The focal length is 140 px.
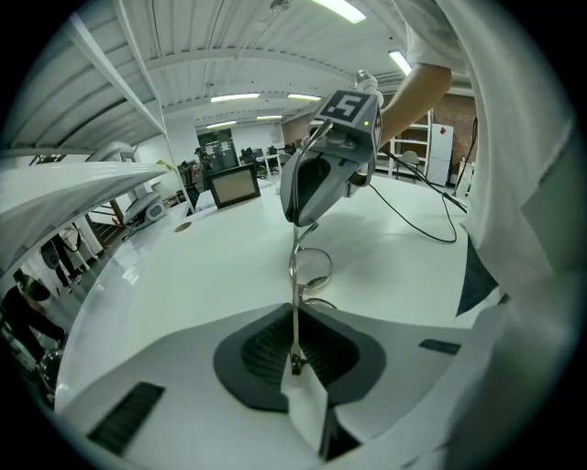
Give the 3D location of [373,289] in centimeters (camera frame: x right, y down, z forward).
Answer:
(8.9, 6.2, 13.3)

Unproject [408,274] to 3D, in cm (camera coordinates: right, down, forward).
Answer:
(14.2, 5.1, 13.6)

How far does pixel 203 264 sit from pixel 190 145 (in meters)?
5.48

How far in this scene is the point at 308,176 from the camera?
18.2 cm

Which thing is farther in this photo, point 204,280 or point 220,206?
point 220,206

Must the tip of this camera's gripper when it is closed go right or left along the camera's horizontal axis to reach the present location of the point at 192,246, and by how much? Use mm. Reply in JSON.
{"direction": "left", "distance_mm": 221}

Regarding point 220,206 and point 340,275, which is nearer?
point 340,275

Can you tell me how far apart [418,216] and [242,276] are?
35.1 centimetres

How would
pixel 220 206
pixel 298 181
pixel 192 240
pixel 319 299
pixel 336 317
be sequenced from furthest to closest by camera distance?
pixel 220 206 > pixel 192 240 > pixel 298 181 > pixel 319 299 > pixel 336 317

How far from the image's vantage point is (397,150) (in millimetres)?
3113

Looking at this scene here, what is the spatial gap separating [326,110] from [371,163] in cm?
9.2

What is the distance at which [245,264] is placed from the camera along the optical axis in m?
0.19

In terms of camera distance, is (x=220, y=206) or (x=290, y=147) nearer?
(x=220, y=206)

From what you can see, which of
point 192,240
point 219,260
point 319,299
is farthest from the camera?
point 192,240

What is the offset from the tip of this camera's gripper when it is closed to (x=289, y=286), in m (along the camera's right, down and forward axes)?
(-0.012, 0.009, 0.043)

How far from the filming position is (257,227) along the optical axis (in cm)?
28.3

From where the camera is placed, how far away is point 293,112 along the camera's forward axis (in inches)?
178.17

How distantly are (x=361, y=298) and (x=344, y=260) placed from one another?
5.8 cm

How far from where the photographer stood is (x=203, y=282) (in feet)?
0.56

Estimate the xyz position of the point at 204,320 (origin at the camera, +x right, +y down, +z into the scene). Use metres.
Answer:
(-0.097, 0.098, 0.123)

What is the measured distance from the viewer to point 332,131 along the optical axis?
0.15 metres

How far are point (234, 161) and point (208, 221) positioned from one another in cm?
538.1

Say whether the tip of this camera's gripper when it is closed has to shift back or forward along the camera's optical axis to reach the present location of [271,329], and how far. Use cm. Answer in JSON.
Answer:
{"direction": "back", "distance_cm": 3.6}

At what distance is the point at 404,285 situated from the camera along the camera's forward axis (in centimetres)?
12.6

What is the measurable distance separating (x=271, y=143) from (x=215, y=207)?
5.88m

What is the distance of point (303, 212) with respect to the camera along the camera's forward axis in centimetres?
14.8

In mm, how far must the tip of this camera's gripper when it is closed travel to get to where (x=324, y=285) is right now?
48
